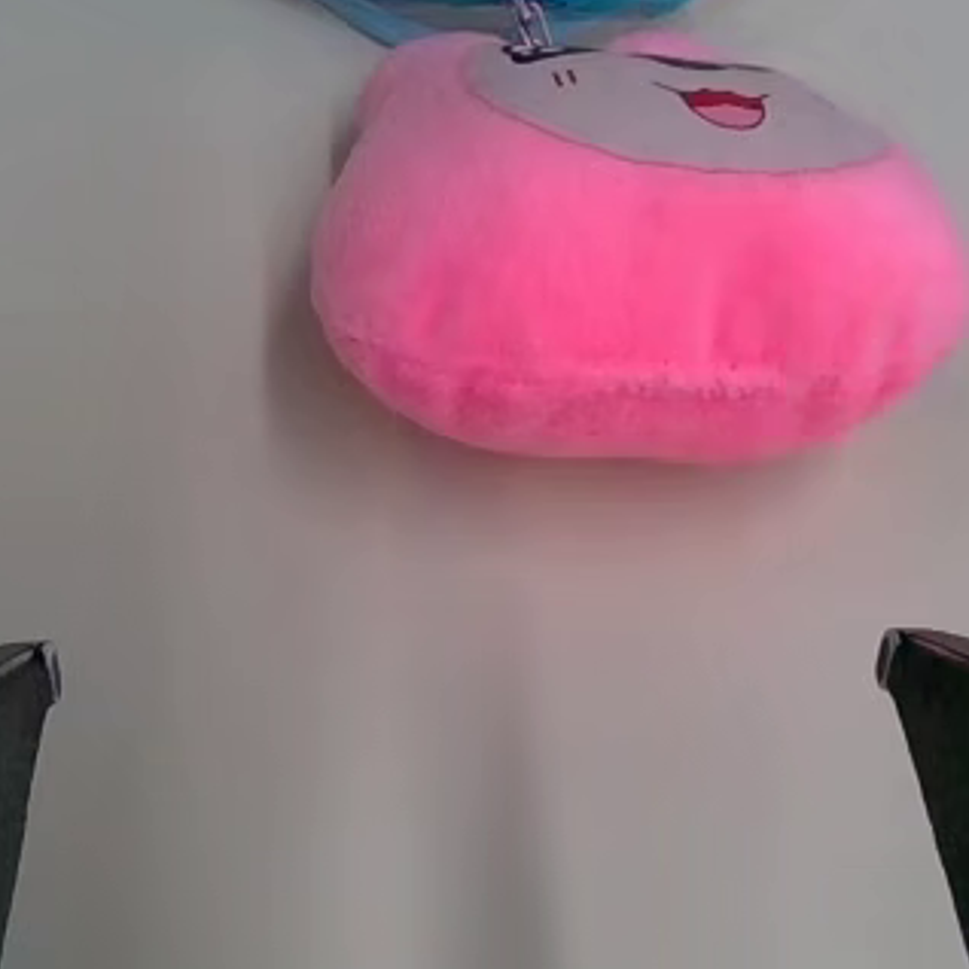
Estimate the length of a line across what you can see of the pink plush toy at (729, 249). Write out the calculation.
True size: about 9.4 cm
Edges: (318, 232), (964, 260)
Size in the image = sqrt((964 - 318)^2 + (260 - 232)^2) = 647 px
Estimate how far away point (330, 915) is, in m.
0.17
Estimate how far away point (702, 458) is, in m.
0.18
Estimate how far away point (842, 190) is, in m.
0.17
